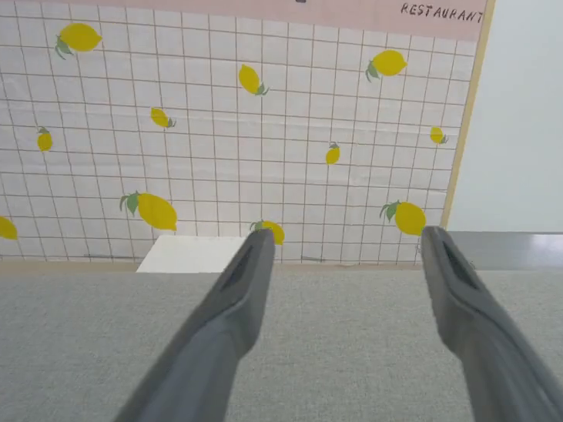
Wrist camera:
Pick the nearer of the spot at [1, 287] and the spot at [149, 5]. The spot at [1, 287].
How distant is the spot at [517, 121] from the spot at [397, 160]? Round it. 42 cm.
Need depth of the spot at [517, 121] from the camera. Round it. 97 cm.
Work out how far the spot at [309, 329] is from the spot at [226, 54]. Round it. 62 cm.
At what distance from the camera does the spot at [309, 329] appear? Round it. 32 cm.
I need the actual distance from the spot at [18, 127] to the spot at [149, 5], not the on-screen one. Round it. 37 cm.
